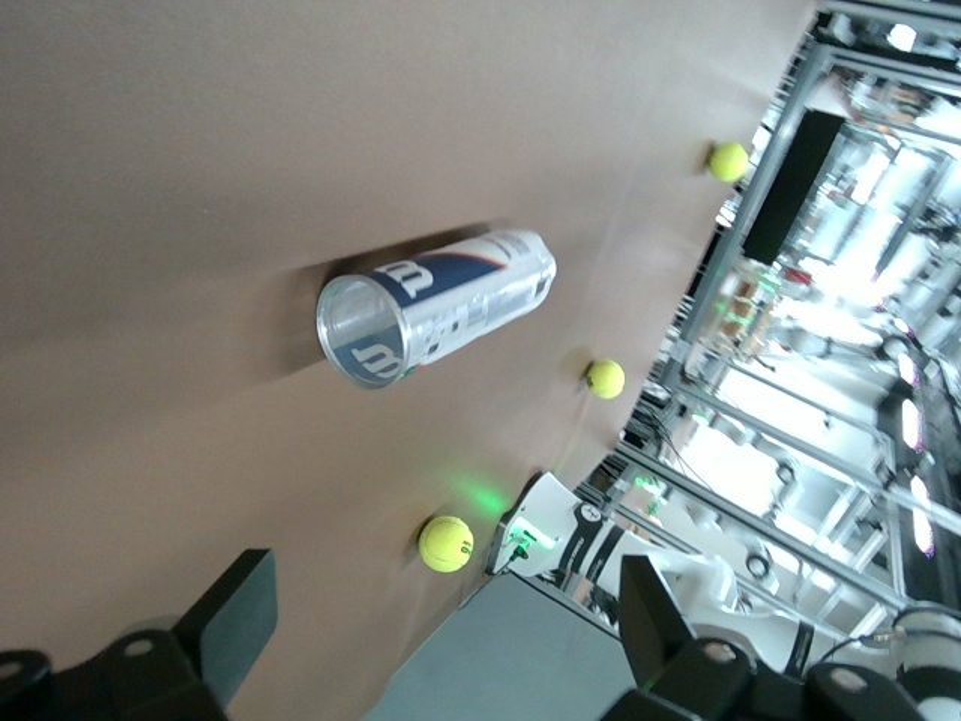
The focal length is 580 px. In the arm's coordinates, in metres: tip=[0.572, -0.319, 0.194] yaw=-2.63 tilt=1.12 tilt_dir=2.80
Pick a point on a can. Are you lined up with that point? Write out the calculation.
Can: pixel (392, 319)
Spot straight below the gripper: (71, 315)
Error right in the image ≈ 0.136 m
Error up in the image ≈ -0.082 m
Image right, in the arm's axes = (cos(yaw), sin(yaw)) = (cos(-2.63), sin(-2.63)) = (-0.872, -0.490)
Image up, in the arm's axes = (-sin(yaw), cos(yaw)) = (0.490, -0.872)
Move = error right * image right + error up * image up = 0.136 * (-0.872, -0.490) + (-0.082) * (0.490, -0.872) = (-0.159, 0.005) m
Target = tip + move = (0.572, -0.319) + (-0.159, 0.005) = (0.413, -0.314) m
Length of the move = sqrt((-0.159)^2 + 0.005^2) = 0.159 m
Lined up (within 0.02 m)? 0.159 >= 0.02, so no
